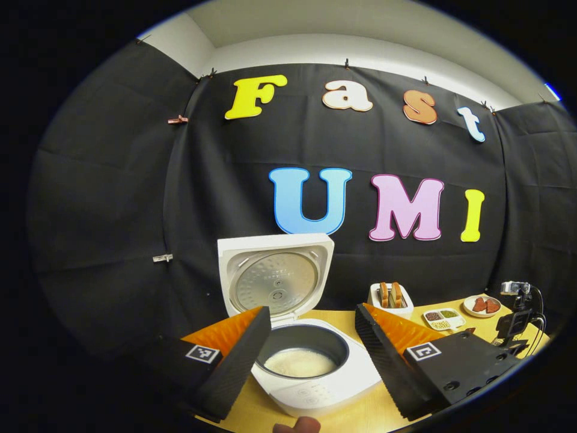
- Along the viewing direction, how far away is point <410, 274>? Give it in centimetres. Round it.
= 68
- Tell me how far into the scene point <191, 268> sits, measured from the camera. Give it in centimetres. Round it.
= 80
- is the camera less than 150 cm away from point <177, 194>
= yep
- Guess how far point <434, 150> is from the lens. Give it in centimetres. Round it.
= 65
- Can you tell how far point <209, 306> is from the camera? Give it in centimetres. Round it.
= 80
- What is the depth value of point <388, 251>? Give it in centimetres. Round it.
= 71
- Measure how far point <371, 82> and point <434, 150> are from each other. Give it in centimetres. Round it.
= 51
